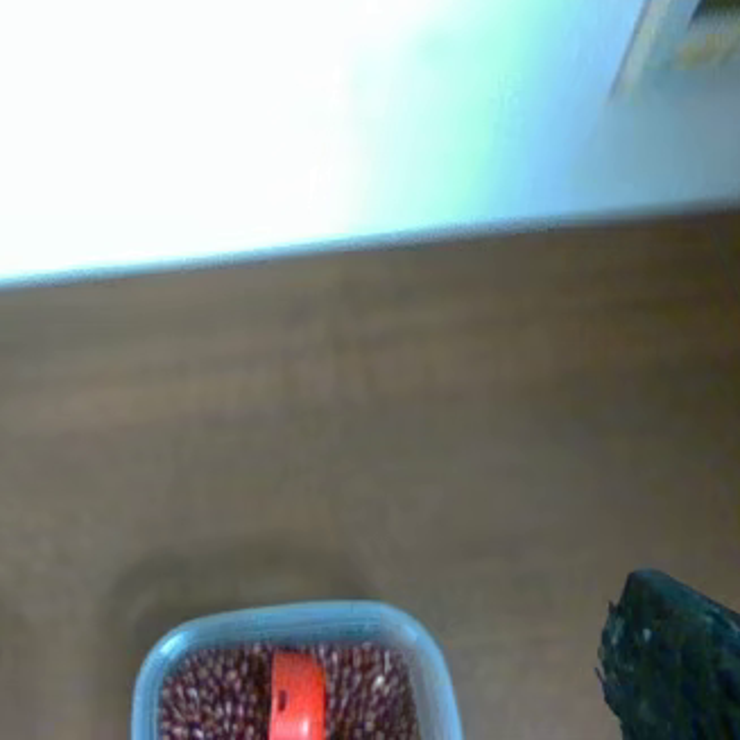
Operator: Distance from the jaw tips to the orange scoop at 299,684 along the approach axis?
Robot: 0.195 meters
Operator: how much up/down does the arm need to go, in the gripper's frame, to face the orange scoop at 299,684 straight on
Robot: 0.250 meters down
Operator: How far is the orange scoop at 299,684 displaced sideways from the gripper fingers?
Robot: 0.017 meters right
